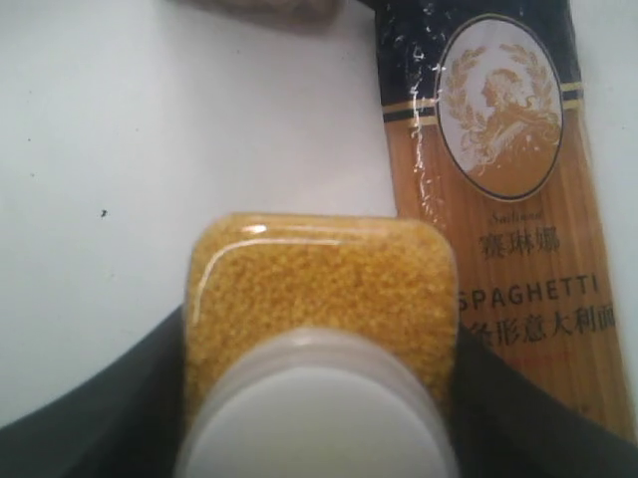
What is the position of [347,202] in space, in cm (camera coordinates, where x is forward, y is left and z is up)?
(23.7, -1.5, 0.8)

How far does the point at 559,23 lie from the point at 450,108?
65 mm

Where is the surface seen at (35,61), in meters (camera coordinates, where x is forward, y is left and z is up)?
(0.243, 0.138, 0.077)

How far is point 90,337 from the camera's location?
9.07 inches

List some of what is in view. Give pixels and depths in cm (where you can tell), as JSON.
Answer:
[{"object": "yellow-grain bottle", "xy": [319, 284]}, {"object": "spaghetti pack", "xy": [503, 199], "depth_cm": 21.0}]

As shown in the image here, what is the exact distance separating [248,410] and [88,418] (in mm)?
22

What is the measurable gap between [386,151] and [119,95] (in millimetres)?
133

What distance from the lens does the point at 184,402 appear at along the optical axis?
0.333 feet

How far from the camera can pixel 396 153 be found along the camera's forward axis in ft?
0.735

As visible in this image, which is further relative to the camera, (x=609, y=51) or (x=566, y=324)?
(x=609, y=51)

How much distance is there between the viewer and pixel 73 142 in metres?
0.240

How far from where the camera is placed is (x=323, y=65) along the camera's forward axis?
9.63 inches

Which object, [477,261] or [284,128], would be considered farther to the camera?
[284,128]

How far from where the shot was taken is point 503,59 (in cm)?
21.5

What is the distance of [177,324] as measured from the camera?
0.103 metres

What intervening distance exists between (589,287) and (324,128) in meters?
0.137

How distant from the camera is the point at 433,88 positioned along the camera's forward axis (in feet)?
0.705
